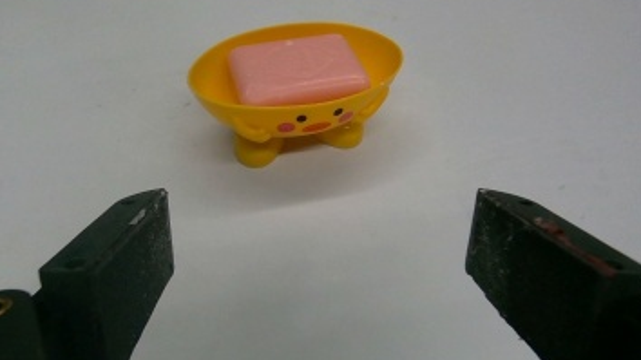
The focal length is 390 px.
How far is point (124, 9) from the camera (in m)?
0.350
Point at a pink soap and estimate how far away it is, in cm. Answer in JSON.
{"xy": [303, 69], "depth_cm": 22.3}
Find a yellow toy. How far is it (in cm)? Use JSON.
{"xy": [332, 120], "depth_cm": 21.9}
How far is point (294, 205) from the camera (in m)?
0.235
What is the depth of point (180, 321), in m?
0.194
